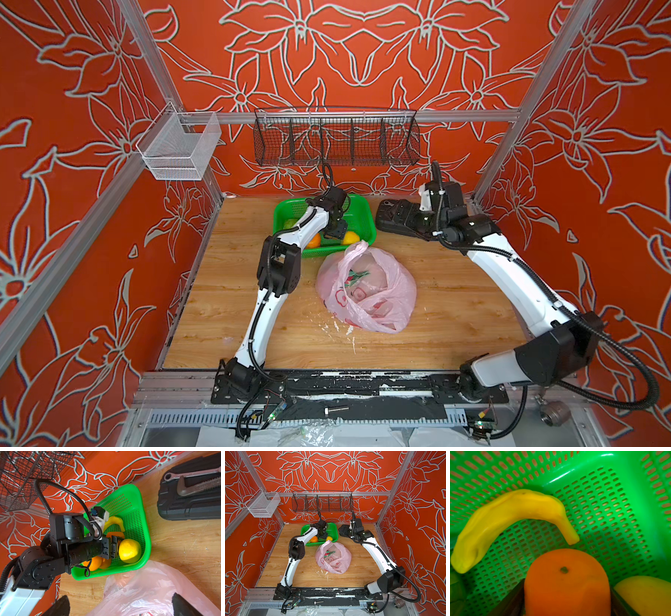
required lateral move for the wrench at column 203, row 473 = Right.
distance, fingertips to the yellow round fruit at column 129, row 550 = 24.4 cm.
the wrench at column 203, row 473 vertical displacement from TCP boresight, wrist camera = Up: 10.1 cm.
